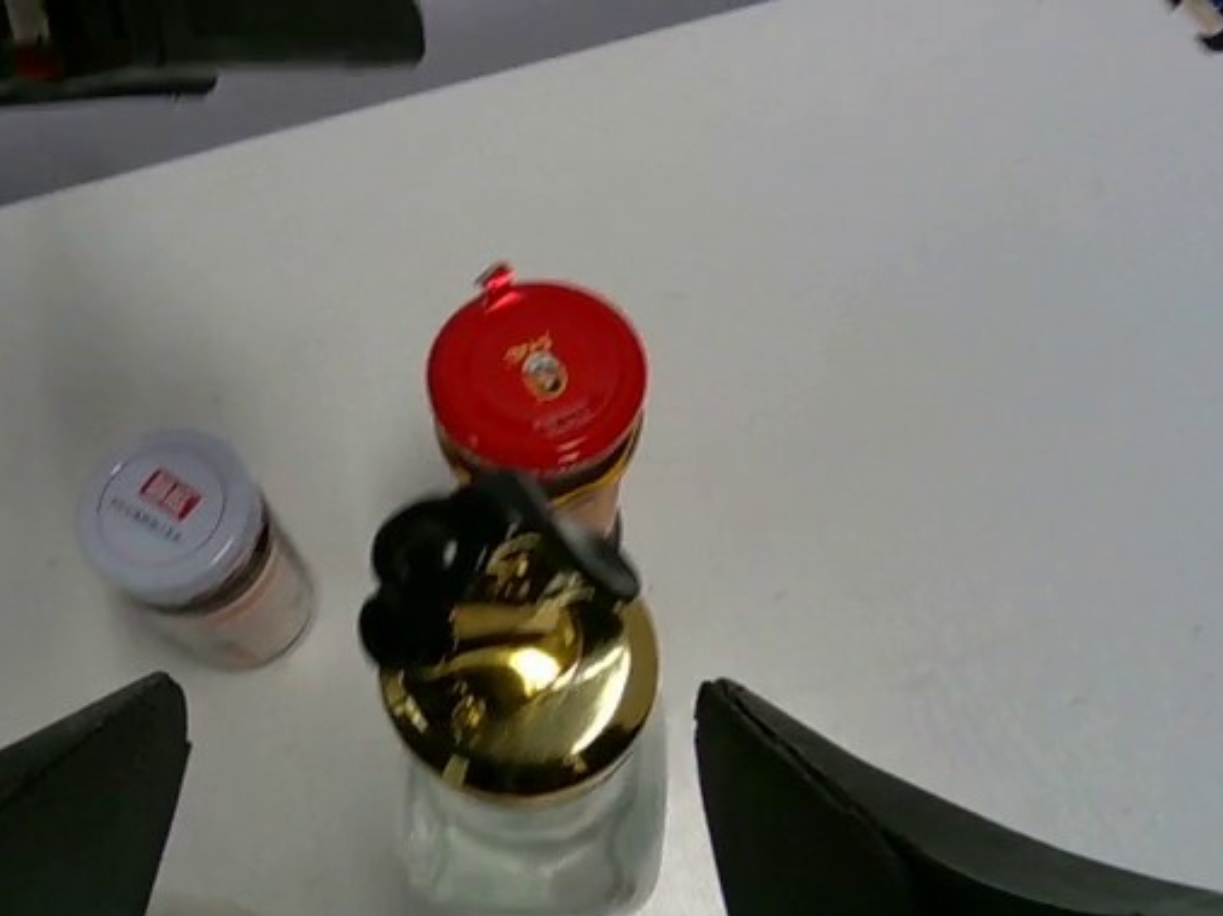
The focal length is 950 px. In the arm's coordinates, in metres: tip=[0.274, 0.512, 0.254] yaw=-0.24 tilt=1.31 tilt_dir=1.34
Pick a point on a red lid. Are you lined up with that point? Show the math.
Red lid: pixel (535, 375)
Spot straight below the gripper: (492, 887)
Offset right in the picture ~ 0.017 m
Offset up in the picture ~ 0.127 m
Picture right, in the arm's axes = (cos(yaw), sin(yaw)) = (cos(-0.24), sin(-0.24)) = (0.971, -0.238)
Picture up, in the arm's axes = (-sin(yaw), cos(yaw)) = (0.238, 0.971)
Move = offset right * picture right + offset up * picture up = 0.017 * (0.971, -0.238) + 0.127 * (0.238, 0.971) = (0.047, 0.119) m
Target = tip + move = (0.274, 0.512) + (0.047, 0.119) = (0.321, 0.631) m
Distance to move = sqrt(0.047**2 + 0.119**2) = 0.128 m
Lined up (within 0.02 m)? 0.128 >= 0.02, so no
